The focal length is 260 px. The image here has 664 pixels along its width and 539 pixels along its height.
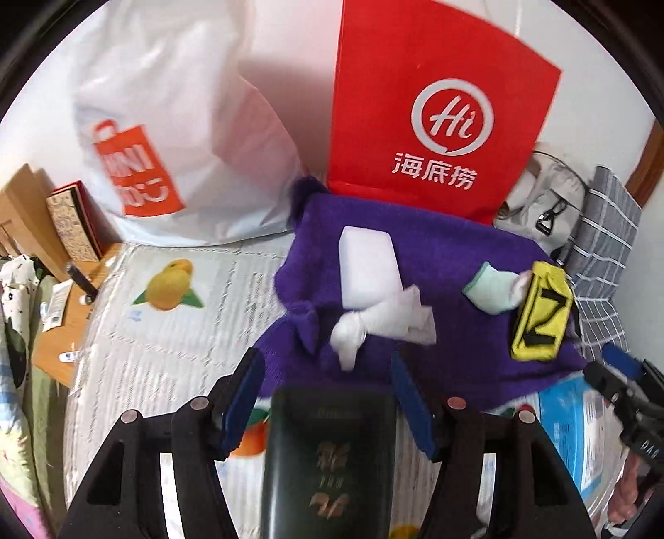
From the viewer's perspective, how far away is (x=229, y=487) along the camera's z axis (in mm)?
146

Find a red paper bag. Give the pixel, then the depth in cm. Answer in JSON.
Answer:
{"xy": [440, 104], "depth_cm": 16.8}

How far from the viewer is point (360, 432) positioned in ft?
0.424

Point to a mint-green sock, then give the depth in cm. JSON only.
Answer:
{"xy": [492, 290], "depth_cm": 24.6}

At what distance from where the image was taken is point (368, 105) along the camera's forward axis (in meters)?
0.182

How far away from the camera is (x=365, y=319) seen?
20.3cm

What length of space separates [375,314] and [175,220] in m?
0.195

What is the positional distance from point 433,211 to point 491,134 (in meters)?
0.119

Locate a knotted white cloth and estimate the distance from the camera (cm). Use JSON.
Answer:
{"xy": [374, 324], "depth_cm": 20.1}

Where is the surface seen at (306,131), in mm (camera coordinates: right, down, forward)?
(-28, -213, 298)

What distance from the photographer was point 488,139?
187 millimetres

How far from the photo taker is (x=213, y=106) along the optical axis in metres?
0.120

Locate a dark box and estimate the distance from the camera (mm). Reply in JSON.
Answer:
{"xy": [328, 456], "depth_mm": 120}

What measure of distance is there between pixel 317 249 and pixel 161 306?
0.171 metres

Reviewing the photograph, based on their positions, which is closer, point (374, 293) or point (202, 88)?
point (202, 88)

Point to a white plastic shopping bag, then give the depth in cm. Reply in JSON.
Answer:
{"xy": [174, 137], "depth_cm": 12.5}

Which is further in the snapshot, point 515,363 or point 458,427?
point 515,363

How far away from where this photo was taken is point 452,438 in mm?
60

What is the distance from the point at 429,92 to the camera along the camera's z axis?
16.0 cm

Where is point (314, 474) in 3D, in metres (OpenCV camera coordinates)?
(-0.007, 0.103, 0.114)

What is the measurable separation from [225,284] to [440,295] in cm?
22.2

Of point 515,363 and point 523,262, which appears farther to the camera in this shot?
point 523,262

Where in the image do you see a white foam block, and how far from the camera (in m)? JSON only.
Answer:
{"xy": [367, 265], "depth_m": 0.221}
